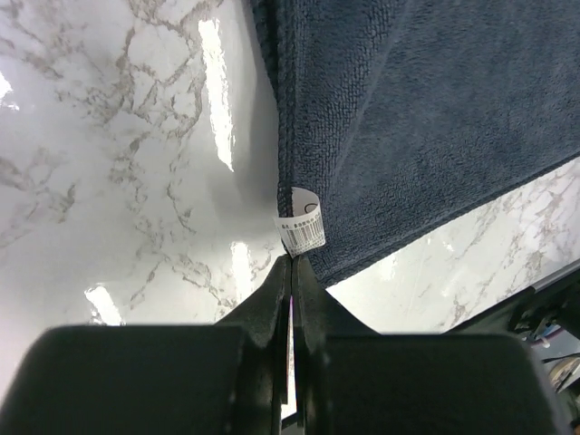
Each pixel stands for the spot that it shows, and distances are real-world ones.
Kindly provide the distance between pixel (282, 335) and pixel (217, 231). No need to be exact.
-> 3 inches
what's the real distance pixel (109, 102) to pixel (31, 318)
(A) 7 inches (B) 2 inches (C) 3 inches
-> (C) 3 inches
Depth reading at pixel (520, 176)?
(A) 9 inches (B) 6 inches
-> (A) 9 inches
Find the distance between pixel (108, 70) and the camera.
(A) 4 inches (B) 9 inches
-> (A) 4 inches
Straight-line distance, pixel (56, 56) to pixel (520, 176)?
(A) 10 inches (B) 6 inches
-> (A) 10 inches
Is it pixel (31, 318) or pixel (282, 335) that's farther from the camera?
(A) pixel (282, 335) (B) pixel (31, 318)
-> (B) pixel (31, 318)
